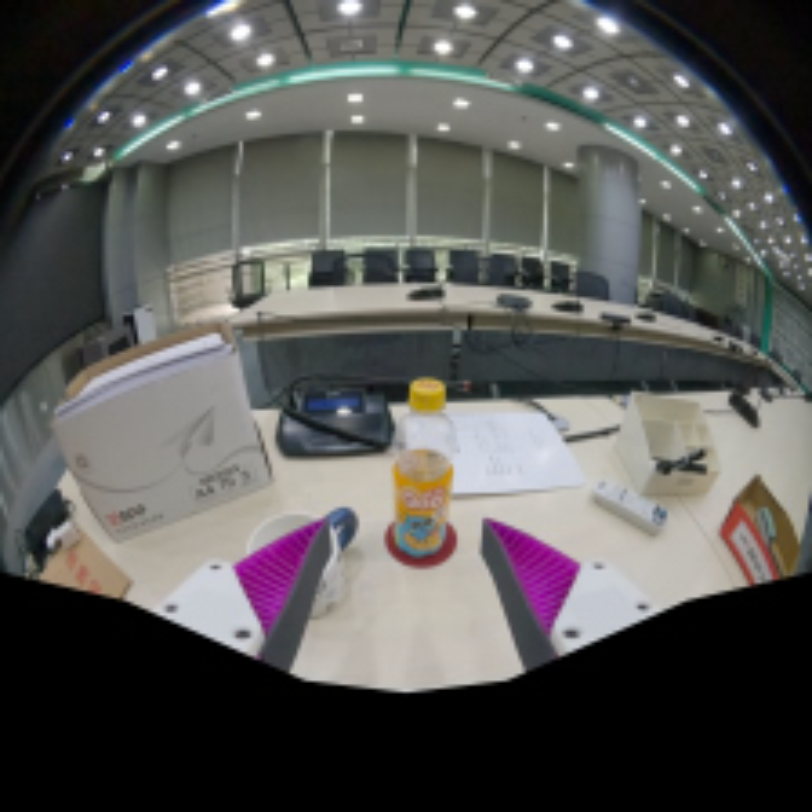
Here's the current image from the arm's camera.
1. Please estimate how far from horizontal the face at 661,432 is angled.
About 85°.
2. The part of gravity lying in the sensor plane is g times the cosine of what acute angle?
About 29°.
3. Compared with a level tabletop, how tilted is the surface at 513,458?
About 3°.
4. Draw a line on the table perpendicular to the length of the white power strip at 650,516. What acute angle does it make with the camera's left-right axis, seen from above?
About 41°.
